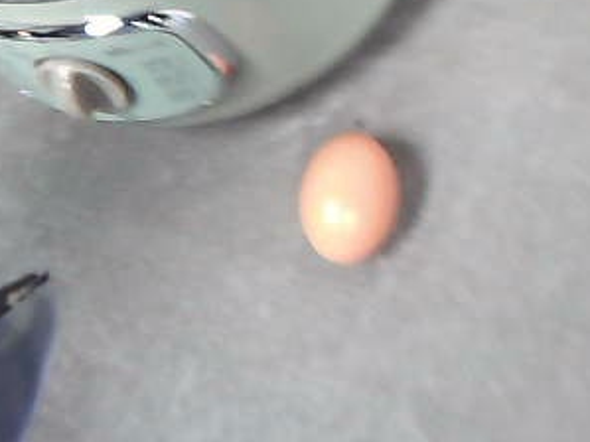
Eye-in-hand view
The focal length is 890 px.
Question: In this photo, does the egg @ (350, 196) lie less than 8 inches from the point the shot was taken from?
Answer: no

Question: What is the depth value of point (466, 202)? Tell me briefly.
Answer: Point (466, 202) has a depth from the camera of 15.7 inches.

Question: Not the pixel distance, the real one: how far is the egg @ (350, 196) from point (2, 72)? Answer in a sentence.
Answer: The distance separating the egg @ (350, 196) and point (2, 72) is roughly 6.6 inches.

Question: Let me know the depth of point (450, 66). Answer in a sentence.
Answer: The distance between the camera and point (450, 66) comes out to 16.6 inches.

